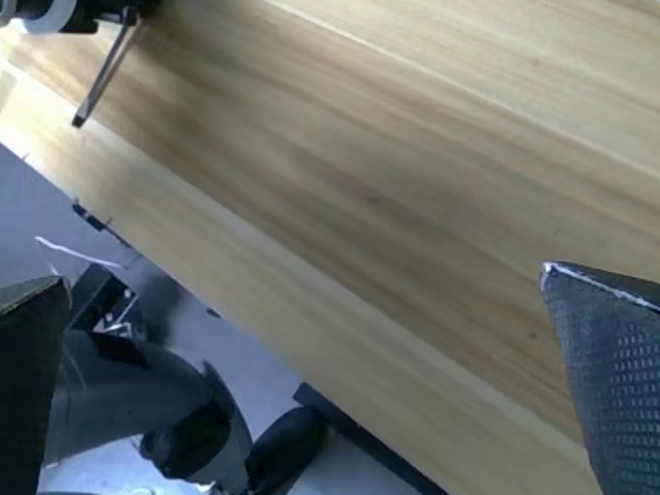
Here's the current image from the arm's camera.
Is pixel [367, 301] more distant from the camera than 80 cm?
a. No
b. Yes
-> a.
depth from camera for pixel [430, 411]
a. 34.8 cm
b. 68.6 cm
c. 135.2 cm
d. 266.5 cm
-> a.
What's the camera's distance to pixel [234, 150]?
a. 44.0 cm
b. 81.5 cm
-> a.
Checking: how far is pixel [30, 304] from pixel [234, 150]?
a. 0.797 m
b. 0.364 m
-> b.
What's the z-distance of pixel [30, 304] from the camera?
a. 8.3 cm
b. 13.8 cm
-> a.
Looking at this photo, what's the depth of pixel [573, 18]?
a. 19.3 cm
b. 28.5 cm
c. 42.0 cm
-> c.
